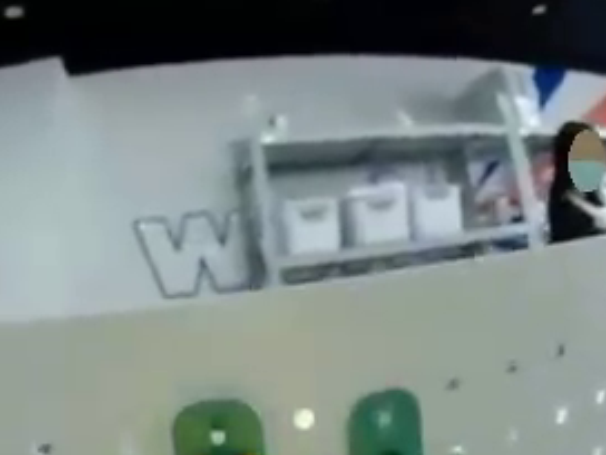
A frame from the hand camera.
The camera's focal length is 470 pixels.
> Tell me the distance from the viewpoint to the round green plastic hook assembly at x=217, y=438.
Its depth is about 11.6 centimetres.
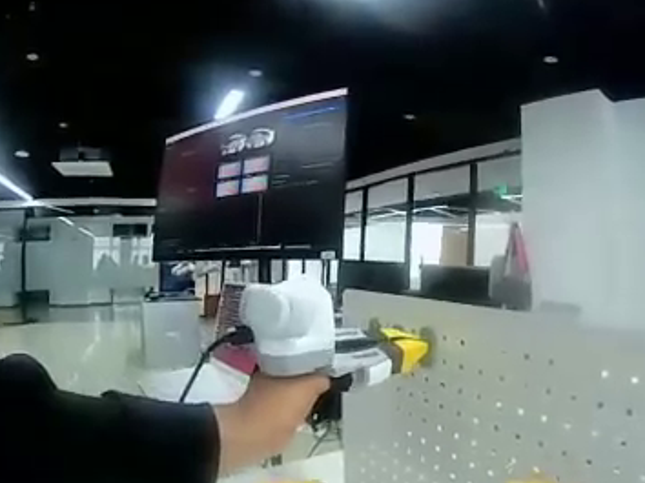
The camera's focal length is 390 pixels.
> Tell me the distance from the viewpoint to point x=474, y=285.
Its depth is about 326.7 centimetres.
